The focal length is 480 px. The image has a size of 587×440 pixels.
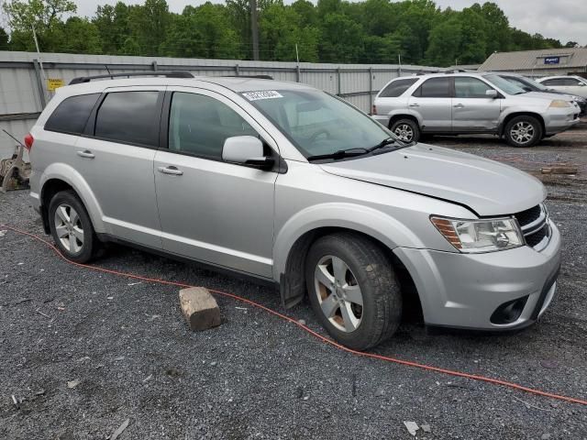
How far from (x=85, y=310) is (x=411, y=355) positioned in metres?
2.56

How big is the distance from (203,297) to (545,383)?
7.54 ft

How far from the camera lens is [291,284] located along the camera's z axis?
3342mm

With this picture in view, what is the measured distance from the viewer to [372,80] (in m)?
22.7

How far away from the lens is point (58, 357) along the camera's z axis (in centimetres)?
323

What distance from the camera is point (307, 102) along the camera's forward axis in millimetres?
3979

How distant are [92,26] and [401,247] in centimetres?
6362

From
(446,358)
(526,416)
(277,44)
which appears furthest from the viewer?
(277,44)

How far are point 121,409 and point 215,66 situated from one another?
1363 centimetres

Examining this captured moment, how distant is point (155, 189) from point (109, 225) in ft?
2.63

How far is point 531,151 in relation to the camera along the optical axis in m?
10.7

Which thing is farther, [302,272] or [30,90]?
[30,90]

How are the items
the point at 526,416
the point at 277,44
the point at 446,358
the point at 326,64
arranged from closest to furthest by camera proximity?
the point at 526,416, the point at 446,358, the point at 326,64, the point at 277,44

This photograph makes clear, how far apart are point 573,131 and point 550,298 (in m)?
14.2

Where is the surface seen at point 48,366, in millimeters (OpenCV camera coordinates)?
(-1591, 949, 3141)

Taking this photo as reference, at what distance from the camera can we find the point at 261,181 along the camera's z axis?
330 centimetres

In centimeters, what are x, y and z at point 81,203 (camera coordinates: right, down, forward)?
(-203, -16, 463)

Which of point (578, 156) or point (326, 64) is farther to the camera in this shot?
point (326, 64)

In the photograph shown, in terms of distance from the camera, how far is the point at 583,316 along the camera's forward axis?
3453 mm

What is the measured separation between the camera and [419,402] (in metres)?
2.64

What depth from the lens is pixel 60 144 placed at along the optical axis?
4.62 metres

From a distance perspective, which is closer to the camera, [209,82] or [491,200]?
[491,200]

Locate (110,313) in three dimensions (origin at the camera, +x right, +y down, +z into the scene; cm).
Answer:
(-144, 74, 381)
